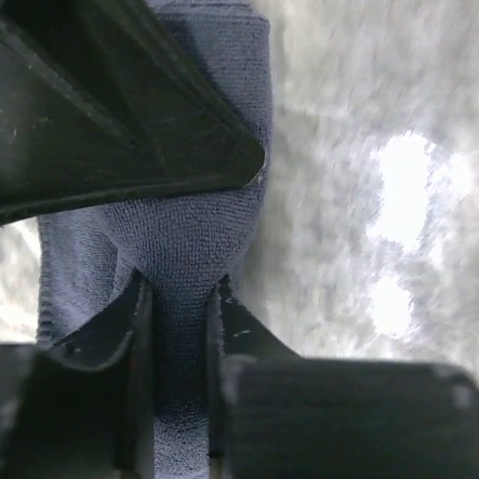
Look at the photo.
**Question:** How far into the scene is the towel @ column 184, row 241, counting from the camera?
(a) 13 centimetres (b) 18 centimetres (c) 26 centimetres
**Answer:** a

